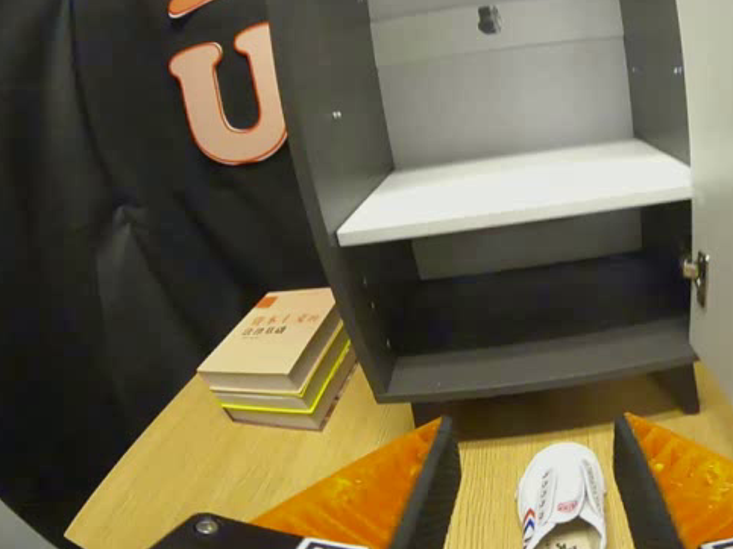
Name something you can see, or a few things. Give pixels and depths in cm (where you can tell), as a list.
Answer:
- white shoe (563, 522)
- shoe cabinet (497, 108): 61.3 cm
- wooden table (190, 472): 60.2 cm

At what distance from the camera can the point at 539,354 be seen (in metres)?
0.470

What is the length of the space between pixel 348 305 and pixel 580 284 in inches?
11.77

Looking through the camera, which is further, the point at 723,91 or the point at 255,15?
the point at 255,15

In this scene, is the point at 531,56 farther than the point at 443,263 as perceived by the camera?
No

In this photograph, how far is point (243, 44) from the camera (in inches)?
31.48

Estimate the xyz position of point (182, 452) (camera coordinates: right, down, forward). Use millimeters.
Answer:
(-288, 292, 648)

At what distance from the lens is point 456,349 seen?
528mm

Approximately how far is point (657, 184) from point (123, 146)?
101.5 centimetres

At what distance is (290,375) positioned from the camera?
1.950 ft

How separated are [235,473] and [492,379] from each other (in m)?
0.369

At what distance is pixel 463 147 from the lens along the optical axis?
652mm

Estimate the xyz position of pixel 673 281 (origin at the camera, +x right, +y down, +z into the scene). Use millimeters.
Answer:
(348, 16, 495)

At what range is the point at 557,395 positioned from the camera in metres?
0.543

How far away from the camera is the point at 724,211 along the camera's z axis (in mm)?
288

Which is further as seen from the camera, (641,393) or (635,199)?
(641,393)

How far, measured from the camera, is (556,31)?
54.1cm

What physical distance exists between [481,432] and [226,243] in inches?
26.80
